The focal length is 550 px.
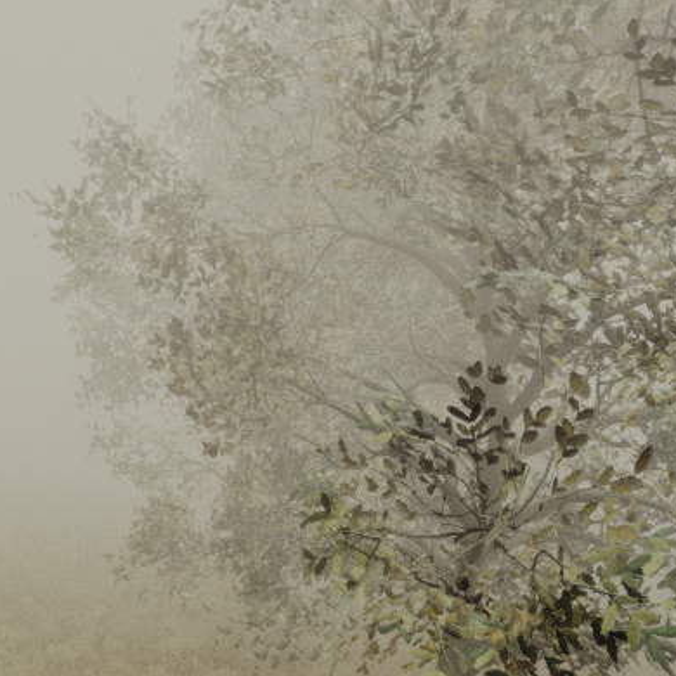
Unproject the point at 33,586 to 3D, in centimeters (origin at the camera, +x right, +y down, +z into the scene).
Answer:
(-800, 655, 1356)

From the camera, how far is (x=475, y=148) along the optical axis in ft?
15.9

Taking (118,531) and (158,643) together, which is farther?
(118,531)

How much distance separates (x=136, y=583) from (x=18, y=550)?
450cm

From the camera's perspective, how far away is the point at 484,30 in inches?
254

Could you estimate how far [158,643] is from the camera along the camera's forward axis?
11337 mm

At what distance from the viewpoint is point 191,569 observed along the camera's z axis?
1131 cm

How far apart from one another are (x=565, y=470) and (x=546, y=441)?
64.8 feet

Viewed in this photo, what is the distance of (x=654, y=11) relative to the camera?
5289 millimetres

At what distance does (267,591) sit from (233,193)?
10.1 metres

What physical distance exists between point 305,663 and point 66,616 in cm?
579

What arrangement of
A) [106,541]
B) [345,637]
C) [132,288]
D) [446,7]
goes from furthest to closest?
[106,541], [132,288], [345,637], [446,7]

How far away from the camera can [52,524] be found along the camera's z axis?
22.4 metres

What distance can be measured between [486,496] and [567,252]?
2272 millimetres

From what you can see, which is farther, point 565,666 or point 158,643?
point 565,666

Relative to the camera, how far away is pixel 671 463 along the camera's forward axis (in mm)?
9723

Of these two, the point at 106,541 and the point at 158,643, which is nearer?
the point at 158,643

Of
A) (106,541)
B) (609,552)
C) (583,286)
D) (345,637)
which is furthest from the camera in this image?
(106,541)

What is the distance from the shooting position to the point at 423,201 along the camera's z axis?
658 centimetres

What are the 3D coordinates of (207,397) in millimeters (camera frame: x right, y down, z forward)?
(-1800, 835, 7374)

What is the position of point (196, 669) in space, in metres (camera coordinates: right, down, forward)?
(-2.93, 6.85, 10.79)

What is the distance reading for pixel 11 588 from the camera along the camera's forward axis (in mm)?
13291
